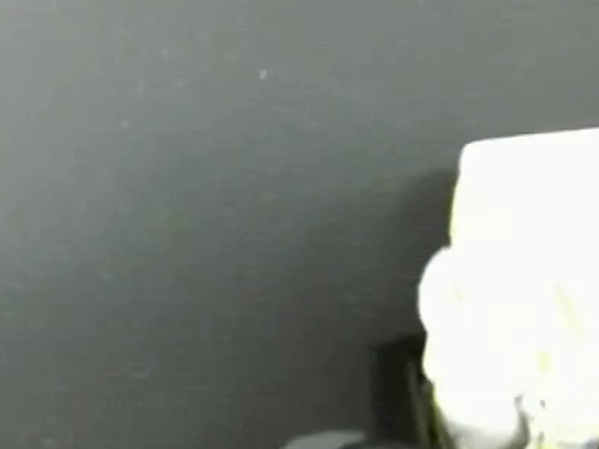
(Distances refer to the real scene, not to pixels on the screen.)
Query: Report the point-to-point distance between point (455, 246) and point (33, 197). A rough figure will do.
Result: 67mm
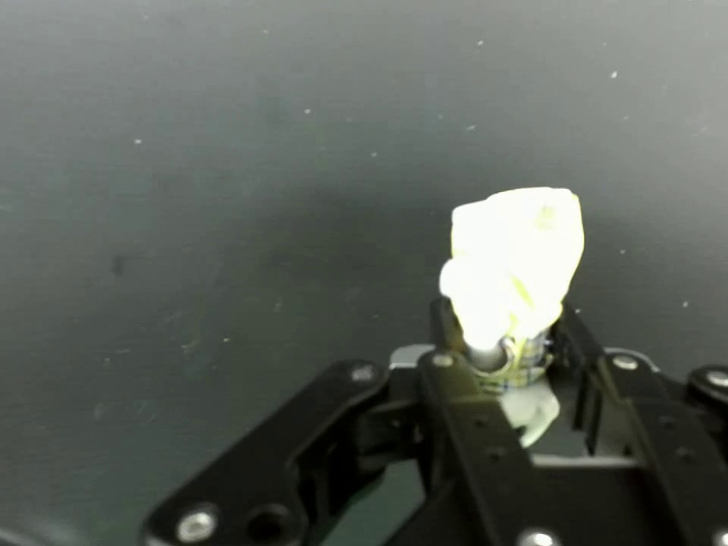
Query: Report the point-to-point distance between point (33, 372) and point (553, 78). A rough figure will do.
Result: 255mm
